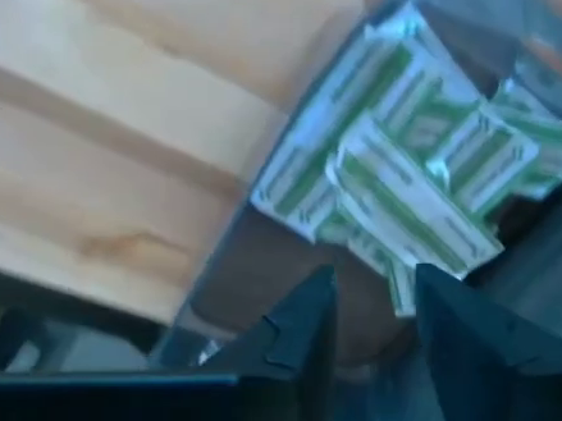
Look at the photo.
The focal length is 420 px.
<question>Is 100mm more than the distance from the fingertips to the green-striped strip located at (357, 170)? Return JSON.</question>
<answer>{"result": true}</answer>
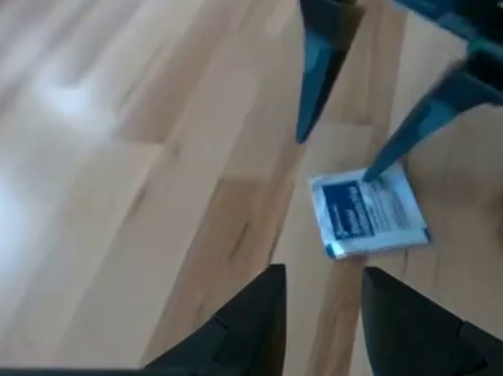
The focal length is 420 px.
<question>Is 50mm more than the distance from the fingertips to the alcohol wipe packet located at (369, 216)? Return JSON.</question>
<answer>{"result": false}</answer>
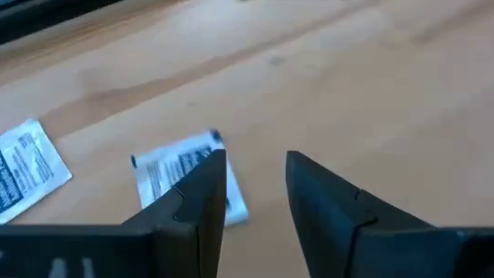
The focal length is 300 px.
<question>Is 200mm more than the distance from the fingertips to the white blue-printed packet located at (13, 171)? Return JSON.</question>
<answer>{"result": true}</answer>
